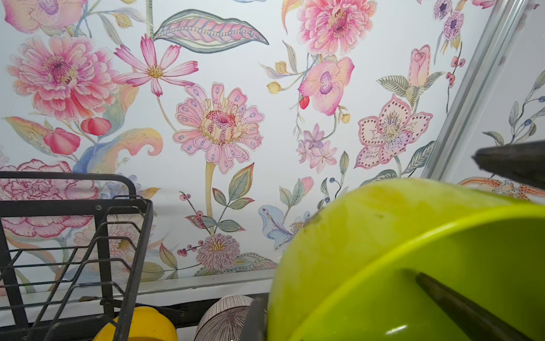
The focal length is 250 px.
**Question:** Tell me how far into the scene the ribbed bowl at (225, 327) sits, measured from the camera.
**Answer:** 0.382m from the camera.

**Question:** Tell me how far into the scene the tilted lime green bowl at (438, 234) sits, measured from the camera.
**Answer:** 0.054m from the camera.

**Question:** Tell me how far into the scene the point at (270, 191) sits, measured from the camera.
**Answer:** 0.519m from the camera.

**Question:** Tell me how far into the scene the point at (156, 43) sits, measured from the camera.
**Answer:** 0.357m from the camera.

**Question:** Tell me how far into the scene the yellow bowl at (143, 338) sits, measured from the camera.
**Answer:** 0.285m from the camera.

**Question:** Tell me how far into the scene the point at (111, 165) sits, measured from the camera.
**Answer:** 0.408m from the camera.

